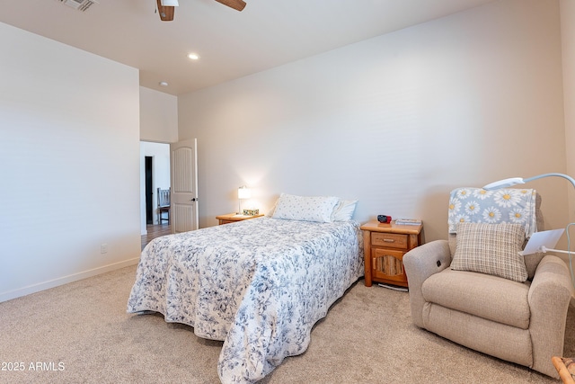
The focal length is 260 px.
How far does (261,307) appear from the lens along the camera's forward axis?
1579mm

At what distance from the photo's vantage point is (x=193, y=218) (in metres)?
4.61

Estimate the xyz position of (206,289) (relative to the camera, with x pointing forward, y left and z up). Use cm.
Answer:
(185, 57, -69)

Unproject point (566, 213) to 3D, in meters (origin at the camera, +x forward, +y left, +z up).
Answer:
(2.33, -2.48, -0.19)

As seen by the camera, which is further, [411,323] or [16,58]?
[16,58]

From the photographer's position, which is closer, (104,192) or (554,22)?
(554,22)

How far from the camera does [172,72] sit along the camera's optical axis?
13.0 ft

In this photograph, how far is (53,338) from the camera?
1958 millimetres

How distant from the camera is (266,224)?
303cm

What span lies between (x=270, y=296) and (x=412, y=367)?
0.97 m

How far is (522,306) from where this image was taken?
58.1 inches

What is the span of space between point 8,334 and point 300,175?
125 inches

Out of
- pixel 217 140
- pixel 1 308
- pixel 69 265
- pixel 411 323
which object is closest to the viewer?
pixel 411 323

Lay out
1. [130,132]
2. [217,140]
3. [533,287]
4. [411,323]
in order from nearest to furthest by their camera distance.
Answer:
[533,287], [411,323], [130,132], [217,140]

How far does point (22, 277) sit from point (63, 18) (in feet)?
8.92

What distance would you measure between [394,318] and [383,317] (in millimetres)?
90

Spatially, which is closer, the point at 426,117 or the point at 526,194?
the point at 526,194

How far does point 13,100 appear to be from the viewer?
2738 millimetres

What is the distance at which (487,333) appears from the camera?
5.21 ft

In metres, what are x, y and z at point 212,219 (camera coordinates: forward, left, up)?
(4.75, 1.36, -0.50)

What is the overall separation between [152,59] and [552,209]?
4788 mm

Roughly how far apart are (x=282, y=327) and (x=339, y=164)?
2254 mm

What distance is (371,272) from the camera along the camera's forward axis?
2826mm
